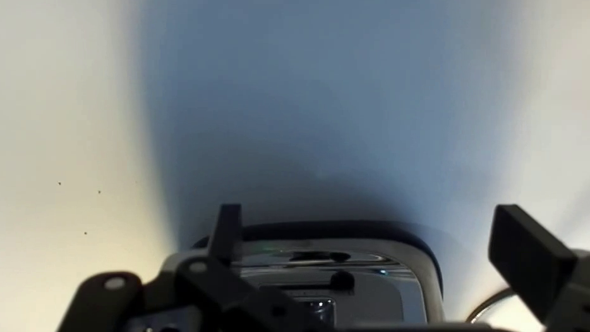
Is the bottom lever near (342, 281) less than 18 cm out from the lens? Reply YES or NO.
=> NO.
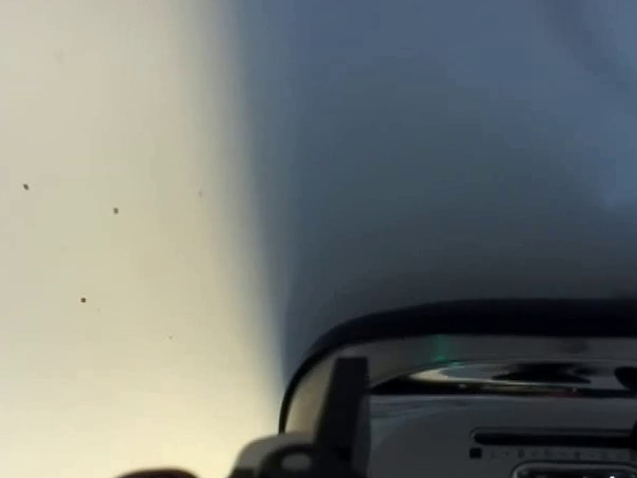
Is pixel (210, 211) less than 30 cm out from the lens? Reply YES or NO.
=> YES.
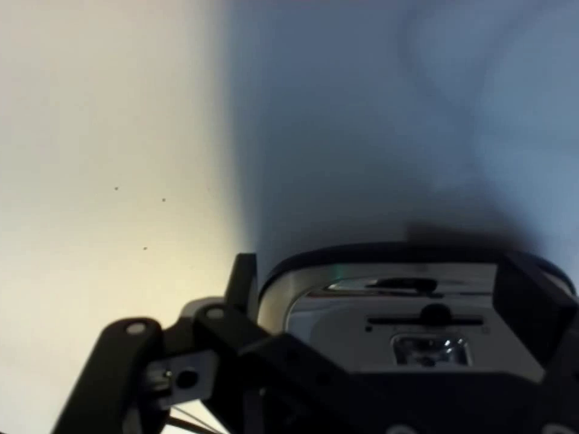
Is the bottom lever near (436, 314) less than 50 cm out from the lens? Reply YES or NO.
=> YES.
